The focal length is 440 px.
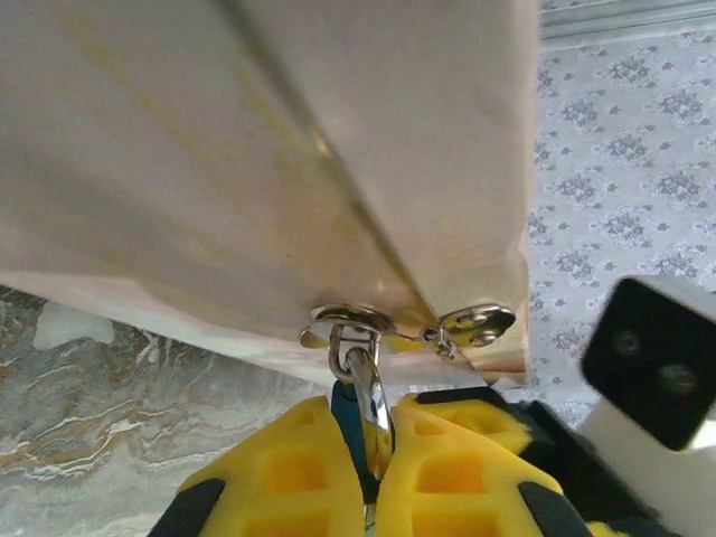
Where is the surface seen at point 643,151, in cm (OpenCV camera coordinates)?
(40.7, -17.1, 63.0)

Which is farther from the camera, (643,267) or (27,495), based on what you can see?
(643,267)

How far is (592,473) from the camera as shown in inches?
5.53

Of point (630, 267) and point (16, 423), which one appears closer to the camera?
point (16, 423)

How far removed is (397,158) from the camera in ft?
0.204

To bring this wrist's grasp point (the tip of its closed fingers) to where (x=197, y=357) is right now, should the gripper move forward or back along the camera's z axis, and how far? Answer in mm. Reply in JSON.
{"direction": "forward", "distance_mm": 64}

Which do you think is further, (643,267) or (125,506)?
(643,267)

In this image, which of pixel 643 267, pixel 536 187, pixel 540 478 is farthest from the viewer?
pixel 536 187

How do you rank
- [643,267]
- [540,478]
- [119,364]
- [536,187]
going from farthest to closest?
[536,187] → [643,267] → [119,364] → [540,478]

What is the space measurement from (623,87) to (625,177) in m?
0.135

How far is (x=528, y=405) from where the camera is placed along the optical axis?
0.546 ft

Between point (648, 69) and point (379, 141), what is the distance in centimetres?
76.0

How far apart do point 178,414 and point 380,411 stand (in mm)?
99

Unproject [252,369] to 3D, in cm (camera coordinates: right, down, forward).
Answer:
(-4.8, 4.3, 18.8)

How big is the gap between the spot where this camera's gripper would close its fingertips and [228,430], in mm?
103

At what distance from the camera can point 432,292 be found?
0.295ft

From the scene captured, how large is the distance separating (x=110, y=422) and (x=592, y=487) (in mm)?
149

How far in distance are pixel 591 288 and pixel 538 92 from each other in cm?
31.7

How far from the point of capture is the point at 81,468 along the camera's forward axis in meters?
0.118

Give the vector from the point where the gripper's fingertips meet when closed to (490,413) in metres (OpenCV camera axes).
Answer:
(0.042, 0.014, 0.055)

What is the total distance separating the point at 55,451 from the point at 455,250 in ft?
0.369

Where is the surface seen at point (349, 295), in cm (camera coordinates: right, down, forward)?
(-0.3, 0.6, 9.6)

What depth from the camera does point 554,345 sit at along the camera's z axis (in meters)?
0.656

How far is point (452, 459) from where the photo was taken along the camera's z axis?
7.1 cm

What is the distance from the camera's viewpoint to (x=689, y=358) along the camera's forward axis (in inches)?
4.88

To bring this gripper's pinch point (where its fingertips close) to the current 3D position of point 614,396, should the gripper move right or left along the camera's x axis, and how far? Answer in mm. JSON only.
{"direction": "right", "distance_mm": 82}

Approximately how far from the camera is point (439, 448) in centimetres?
7.3
